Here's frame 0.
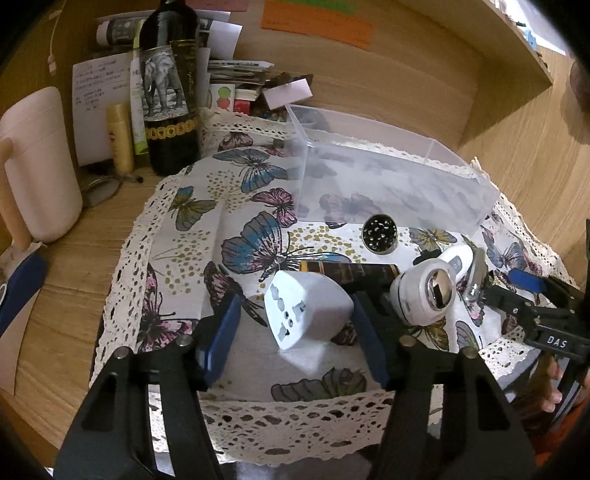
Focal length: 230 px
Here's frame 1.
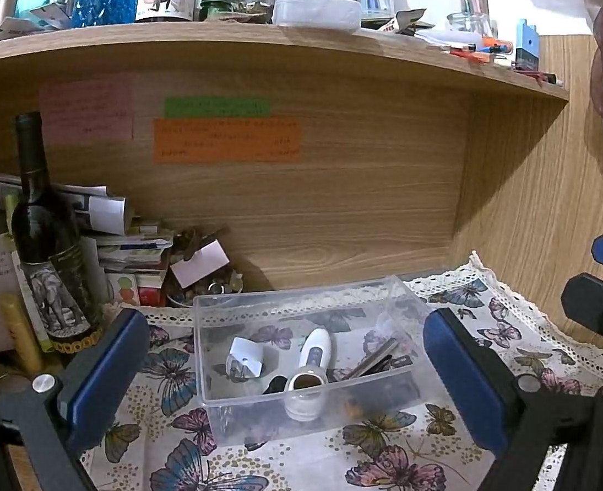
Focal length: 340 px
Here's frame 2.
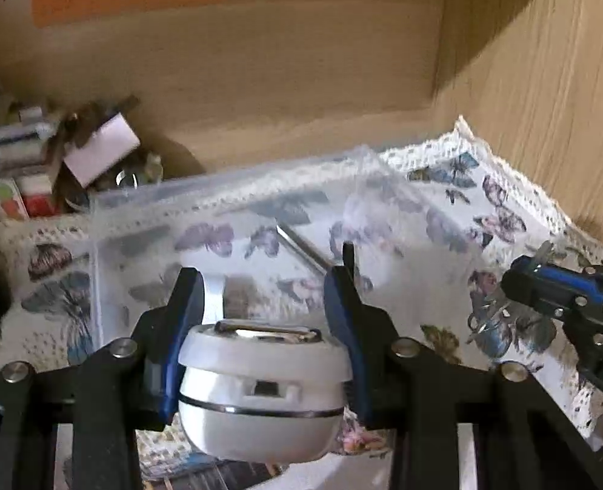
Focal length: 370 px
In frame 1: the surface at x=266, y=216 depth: 501 millimetres
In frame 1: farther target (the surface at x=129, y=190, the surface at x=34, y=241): the surface at x=129, y=190
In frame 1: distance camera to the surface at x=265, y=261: 529 millimetres
